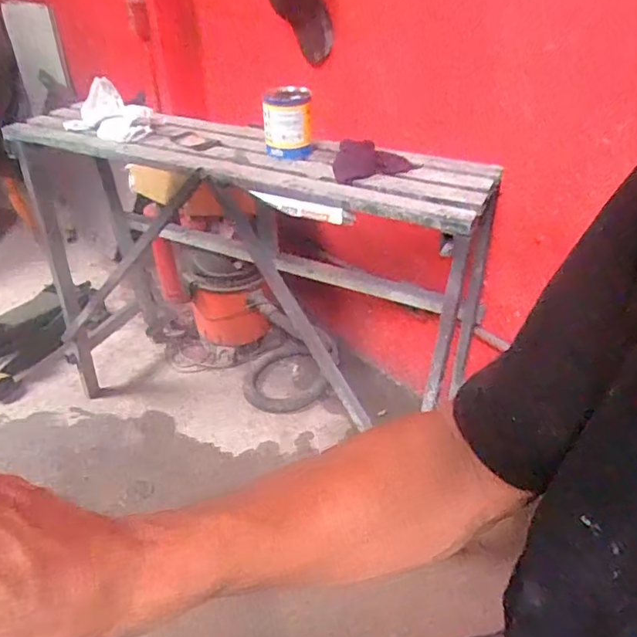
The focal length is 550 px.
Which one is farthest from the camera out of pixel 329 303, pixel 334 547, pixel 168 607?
pixel 329 303

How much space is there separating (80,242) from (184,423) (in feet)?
4.10

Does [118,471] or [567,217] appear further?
[118,471]

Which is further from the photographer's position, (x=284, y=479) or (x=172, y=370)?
(x=172, y=370)

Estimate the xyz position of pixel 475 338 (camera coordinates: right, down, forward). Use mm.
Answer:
(430, 55, 1519)

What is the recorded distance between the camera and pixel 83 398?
1.84 m

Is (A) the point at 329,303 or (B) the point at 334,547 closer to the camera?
(B) the point at 334,547

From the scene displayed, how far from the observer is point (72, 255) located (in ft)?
8.00

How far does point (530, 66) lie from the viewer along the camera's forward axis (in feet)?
3.81

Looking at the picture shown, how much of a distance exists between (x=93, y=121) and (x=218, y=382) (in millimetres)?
967

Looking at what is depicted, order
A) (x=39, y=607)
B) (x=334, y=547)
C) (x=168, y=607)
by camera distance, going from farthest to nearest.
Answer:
1. (x=334, y=547)
2. (x=168, y=607)
3. (x=39, y=607)

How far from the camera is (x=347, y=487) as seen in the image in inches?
12.51

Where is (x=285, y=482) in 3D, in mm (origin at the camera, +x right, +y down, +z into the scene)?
(-19, 93, 314)

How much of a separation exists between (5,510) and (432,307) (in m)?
1.41

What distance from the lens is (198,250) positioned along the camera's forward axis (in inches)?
67.24

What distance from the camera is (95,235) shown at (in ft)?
8.36

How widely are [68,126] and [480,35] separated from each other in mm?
1025

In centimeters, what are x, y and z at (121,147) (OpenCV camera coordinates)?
(-44.9, -39.1, 124.7)

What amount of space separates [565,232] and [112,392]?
1.46m

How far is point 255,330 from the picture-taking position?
6.594 feet

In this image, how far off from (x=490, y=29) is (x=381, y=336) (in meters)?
0.93

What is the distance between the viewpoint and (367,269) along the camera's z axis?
1.59 metres

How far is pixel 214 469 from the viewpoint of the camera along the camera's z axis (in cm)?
166.8
